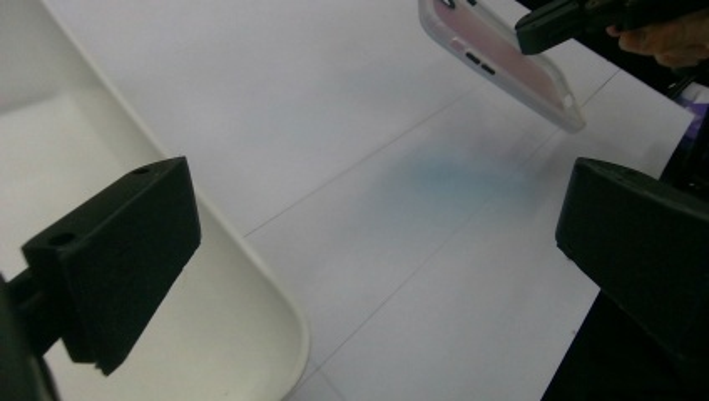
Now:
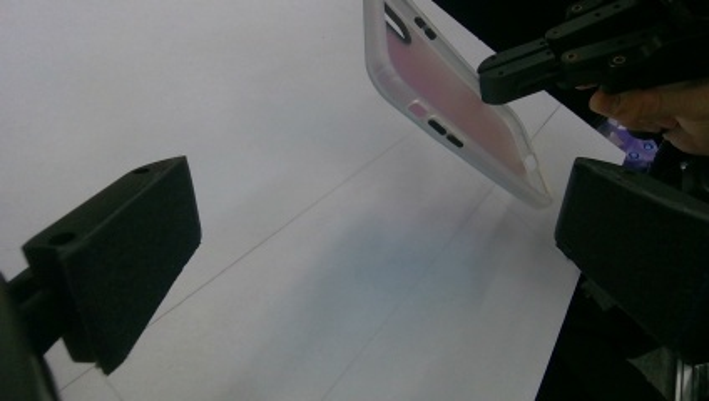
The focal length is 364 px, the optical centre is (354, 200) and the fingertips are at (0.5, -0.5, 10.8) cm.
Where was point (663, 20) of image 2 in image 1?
out of view
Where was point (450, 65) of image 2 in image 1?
[491, 26]
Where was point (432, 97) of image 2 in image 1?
[470, 39]
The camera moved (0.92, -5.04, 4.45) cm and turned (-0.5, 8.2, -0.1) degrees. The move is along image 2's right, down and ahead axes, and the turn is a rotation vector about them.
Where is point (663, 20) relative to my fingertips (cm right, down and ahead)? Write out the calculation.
In image 1: out of view, so can't triangulate
Depth by eye ≈ 19.3 cm
Right of the camera = (x - centre x) · depth / focal length = (663 - 354) · 19.3 / 364 = 16.4 cm
Down from the camera = (y - centre y) · depth / focal length = (20 - 200) · 19.3 / 364 = -9.5 cm
From the fingertips = (right, down, depth) - fingertips = (16.4, -9.5, 19.3) - (0.5, -0.5, 10.8) = (15.9, -9.0, 8.5) cm
Is that point where the fingertips would close? no
